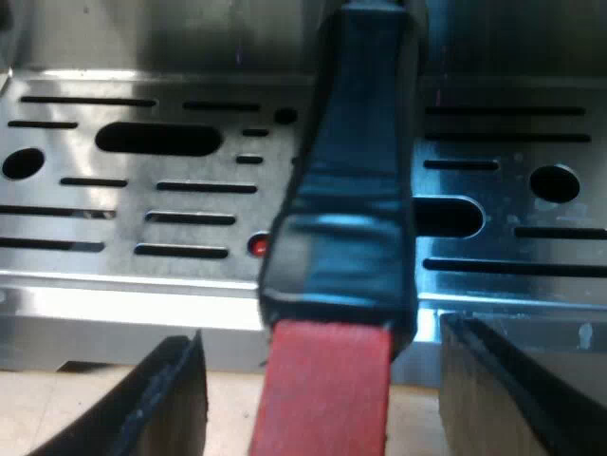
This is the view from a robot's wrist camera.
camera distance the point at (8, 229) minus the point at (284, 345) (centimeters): 14
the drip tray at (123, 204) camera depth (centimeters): 24
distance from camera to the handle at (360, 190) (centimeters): 10
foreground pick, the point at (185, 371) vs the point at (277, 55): point at (185, 371)
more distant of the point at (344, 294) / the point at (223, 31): point at (223, 31)
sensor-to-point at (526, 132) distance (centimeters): 24
